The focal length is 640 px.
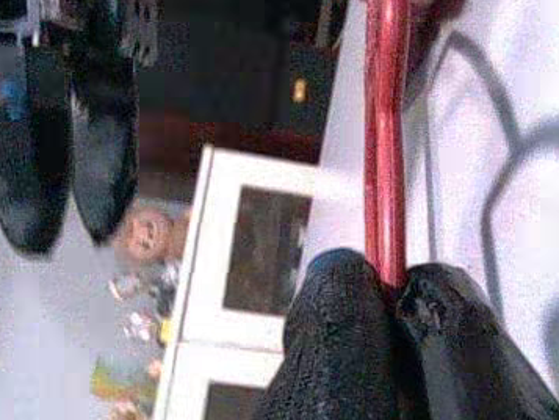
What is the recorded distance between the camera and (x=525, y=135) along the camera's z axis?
175mm

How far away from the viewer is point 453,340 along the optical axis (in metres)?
0.067

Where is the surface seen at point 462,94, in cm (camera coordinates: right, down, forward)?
(7.1, -4.5, 24.3)

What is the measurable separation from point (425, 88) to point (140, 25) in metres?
0.132

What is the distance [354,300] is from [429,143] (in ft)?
0.692

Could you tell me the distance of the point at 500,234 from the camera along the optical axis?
18.1 cm

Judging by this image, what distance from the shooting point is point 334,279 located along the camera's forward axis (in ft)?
0.271

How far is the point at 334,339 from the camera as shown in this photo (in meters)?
0.068

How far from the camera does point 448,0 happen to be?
291mm

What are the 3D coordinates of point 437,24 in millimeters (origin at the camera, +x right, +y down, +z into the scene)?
(76, -89, 303)

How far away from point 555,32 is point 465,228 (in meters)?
0.071

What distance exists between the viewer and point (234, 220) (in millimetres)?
1203

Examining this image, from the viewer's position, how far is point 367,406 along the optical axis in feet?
0.197

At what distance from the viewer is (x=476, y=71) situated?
9.04 inches

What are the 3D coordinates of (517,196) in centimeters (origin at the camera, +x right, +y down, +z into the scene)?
(6.7, -0.4, 17.4)

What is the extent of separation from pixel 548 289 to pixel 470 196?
2.85 inches

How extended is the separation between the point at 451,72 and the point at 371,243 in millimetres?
185
